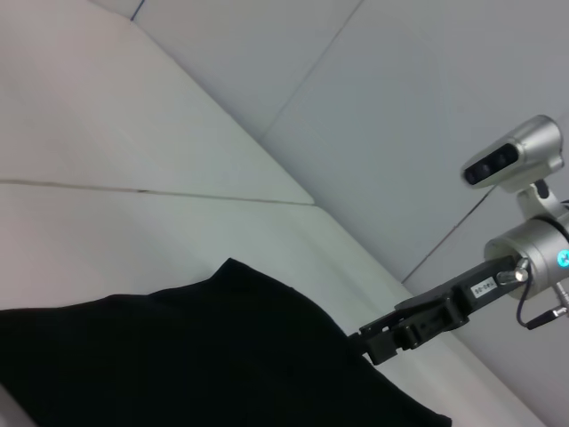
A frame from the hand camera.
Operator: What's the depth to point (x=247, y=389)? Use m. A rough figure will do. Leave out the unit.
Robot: 0.38
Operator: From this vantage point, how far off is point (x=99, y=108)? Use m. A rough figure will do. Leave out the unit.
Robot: 0.61
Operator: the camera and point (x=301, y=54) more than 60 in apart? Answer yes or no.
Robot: No
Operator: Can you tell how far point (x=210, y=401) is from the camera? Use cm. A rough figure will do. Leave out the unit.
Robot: 34
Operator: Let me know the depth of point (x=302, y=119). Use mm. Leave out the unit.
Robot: 925
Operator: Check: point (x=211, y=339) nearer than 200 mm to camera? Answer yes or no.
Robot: No
